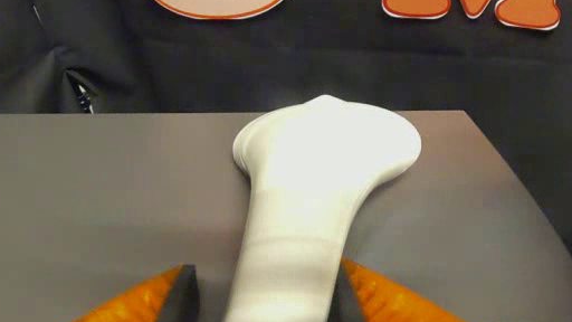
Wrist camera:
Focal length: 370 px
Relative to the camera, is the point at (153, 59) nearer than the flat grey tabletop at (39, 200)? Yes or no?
No
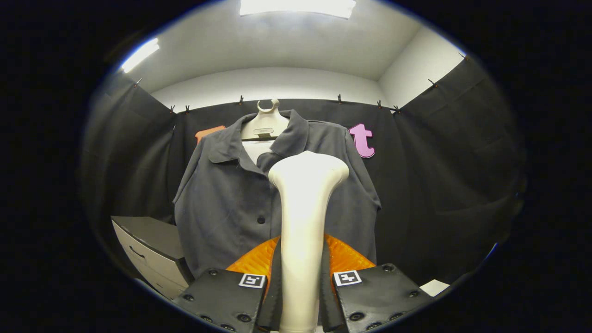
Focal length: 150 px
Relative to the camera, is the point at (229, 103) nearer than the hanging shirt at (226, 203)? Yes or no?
No
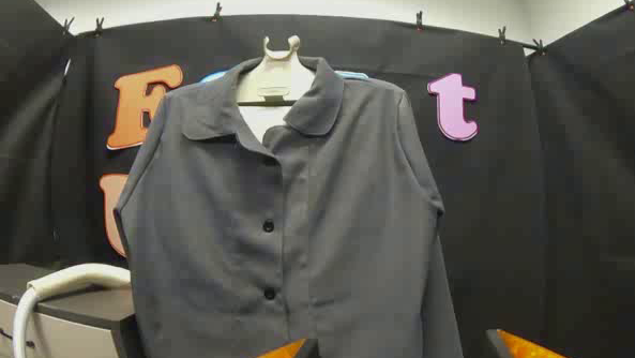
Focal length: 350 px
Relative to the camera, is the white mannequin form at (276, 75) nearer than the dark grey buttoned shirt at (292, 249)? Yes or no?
No
